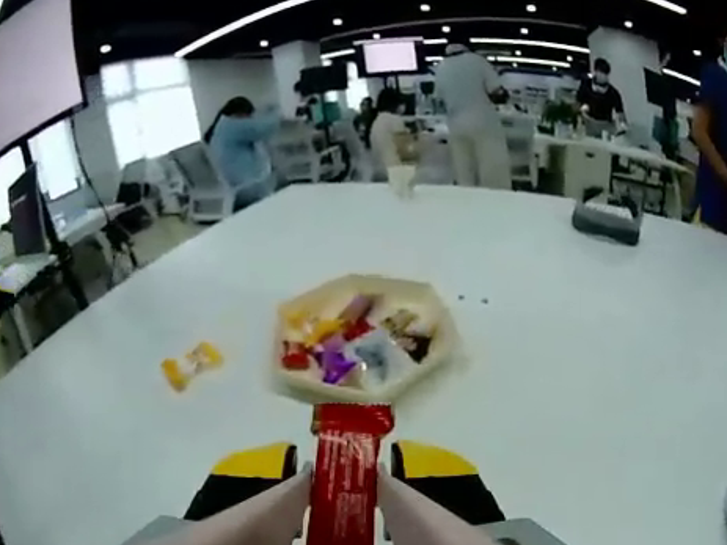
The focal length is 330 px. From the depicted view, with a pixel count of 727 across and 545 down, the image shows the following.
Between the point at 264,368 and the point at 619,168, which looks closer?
the point at 264,368

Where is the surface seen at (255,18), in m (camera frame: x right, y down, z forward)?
(-1.397, -3.485, 3.357)

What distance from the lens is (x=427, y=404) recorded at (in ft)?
0.955

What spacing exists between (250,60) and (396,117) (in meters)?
5.128

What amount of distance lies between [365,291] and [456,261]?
0.176 m

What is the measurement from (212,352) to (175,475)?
0.167 meters

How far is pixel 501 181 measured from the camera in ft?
6.952

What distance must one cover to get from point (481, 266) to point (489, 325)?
15.2cm

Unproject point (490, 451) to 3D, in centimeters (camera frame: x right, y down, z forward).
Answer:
(10.9, 14.9, 23.6)

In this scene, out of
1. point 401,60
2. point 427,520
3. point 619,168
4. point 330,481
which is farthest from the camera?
point 619,168

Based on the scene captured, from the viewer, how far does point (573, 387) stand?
277mm

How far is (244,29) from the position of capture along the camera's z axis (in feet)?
14.018

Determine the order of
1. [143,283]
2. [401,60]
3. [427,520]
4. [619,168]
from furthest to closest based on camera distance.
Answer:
1. [619,168]
2. [401,60]
3. [143,283]
4. [427,520]

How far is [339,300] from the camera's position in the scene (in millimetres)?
440

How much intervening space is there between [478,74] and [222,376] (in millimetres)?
2219

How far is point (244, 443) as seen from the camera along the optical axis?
0.262 meters

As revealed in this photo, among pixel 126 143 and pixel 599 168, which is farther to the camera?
pixel 126 143

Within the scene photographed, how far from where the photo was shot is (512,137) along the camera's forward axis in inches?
82.04

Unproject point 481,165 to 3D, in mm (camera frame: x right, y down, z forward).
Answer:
(813, -738, 2110)

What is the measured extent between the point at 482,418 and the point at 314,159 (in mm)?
2399

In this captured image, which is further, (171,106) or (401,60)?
(171,106)

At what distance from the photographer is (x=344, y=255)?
591 millimetres

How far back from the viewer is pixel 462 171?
224.5 cm
